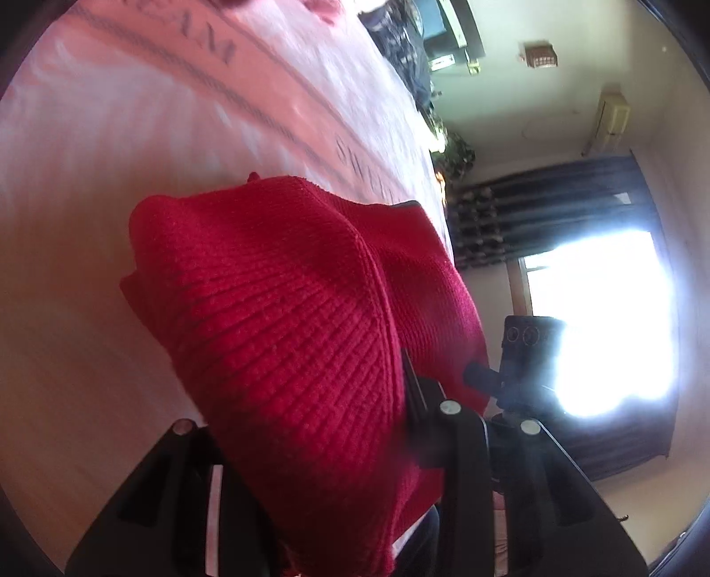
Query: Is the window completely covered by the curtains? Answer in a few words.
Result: No, it isn't.
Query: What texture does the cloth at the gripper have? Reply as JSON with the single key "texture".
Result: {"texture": "ribbed knit"}
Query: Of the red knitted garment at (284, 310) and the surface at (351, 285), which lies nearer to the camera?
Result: The red knitted garment at (284, 310).
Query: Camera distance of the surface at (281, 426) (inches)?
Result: 2.4 in.
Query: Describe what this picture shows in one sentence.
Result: Black gripper jaws hold a red knitted piece of clothing over a pale pink bed-like surface with printed lettering, in a room with a bright window and dark curtains.
